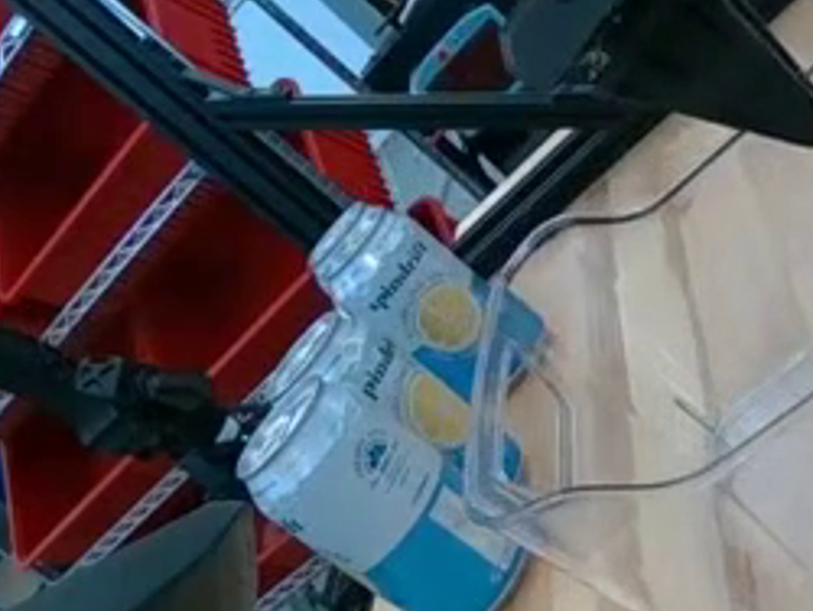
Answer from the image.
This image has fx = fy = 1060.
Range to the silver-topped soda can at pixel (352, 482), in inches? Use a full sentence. In this image, the depth of the silver-topped soda can at pixel (352, 482) is roughly 16.8 in.
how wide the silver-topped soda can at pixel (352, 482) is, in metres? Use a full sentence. Measured across, the silver-topped soda can at pixel (352, 482) comes to 0.063 m.
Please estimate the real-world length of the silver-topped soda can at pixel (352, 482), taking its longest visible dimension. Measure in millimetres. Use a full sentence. The true length of the silver-topped soda can at pixel (352, 482), not its pixel size, is 126 mm.
